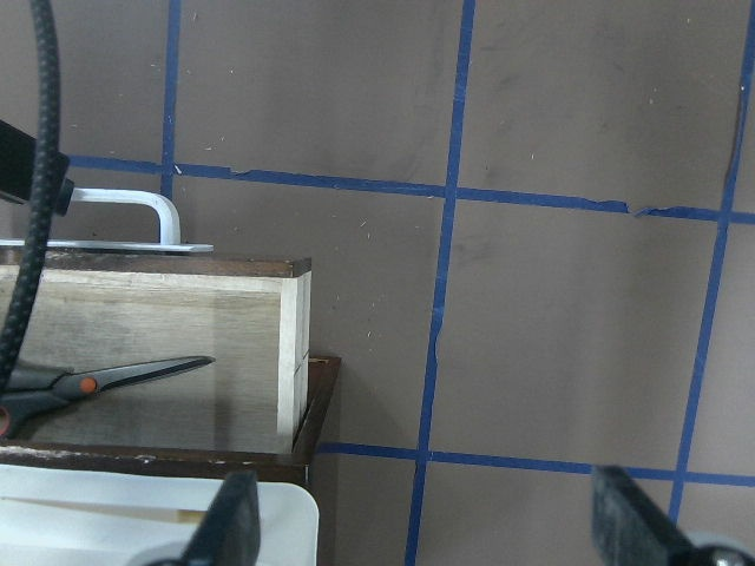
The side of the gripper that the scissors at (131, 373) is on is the left.
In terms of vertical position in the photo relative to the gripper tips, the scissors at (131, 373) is further up.
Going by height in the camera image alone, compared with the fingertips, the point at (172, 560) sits lower.
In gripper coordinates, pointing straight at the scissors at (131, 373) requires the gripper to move down.
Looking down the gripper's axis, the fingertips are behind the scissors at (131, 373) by 0.197 m.
